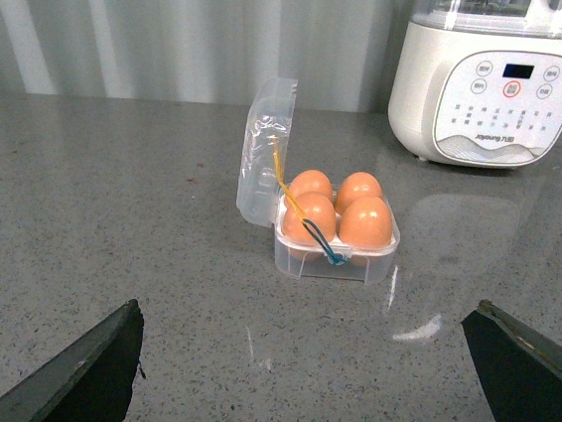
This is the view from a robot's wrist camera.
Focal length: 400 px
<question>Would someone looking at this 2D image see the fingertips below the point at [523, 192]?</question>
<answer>yes</answer>
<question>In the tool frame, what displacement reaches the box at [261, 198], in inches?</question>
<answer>left: 0.5 in, down: 2.4 in, forward: 7.9 in</answer>
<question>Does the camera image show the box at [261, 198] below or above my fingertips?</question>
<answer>above</answer>
